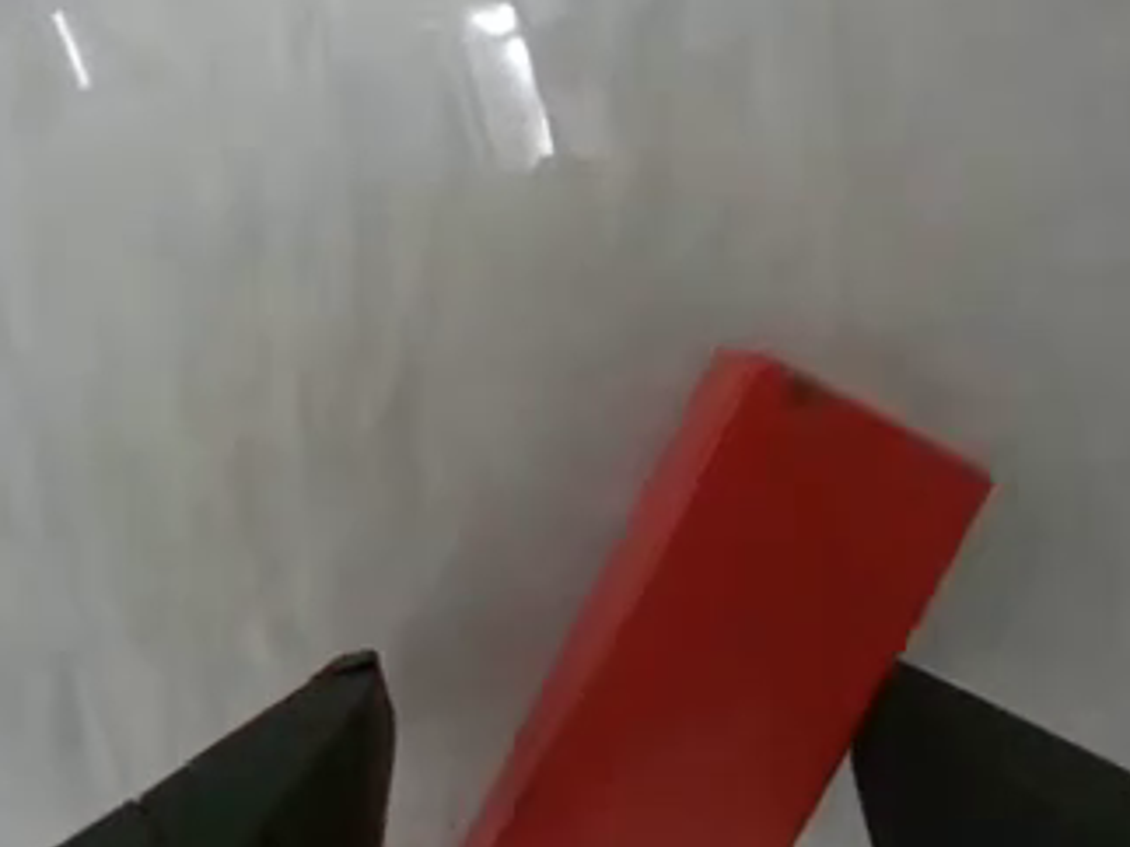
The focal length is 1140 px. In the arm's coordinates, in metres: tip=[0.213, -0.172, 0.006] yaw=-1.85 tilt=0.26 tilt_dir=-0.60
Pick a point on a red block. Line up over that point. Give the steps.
Red block: at (708, 740)
Going straight down, the gripper lands at: (628, 704)
Offset right in the picture ≈ 0.005 m
Offset up in the picture ≈ -0.001 m
Picture right, in the arm's axes = (cos(yaw), sin(yaw)) = (cos(-1.85), sin(-1.85)) = (-0.276, -0.961)
Picture up, in the arm's axes = (-sin(yaw), cos(yaw)) = (0.961, -0.276)
Move = offset right × picture right + offset up × picture up = 0.005 × (-0.276, -0.961) + (-0.001) × (0.961, -0.276) = (-0.002, -0.005) m
Goal = tip + move = (0.213, -0.172) + (-0.002, -0.005) = (0.211, -0.177) m
Length of the move = √((-0.002)² + (-0.005)²) = 0.005 m
Already lined up (within 0.02 m)? 0.005 < 0.02, so yes
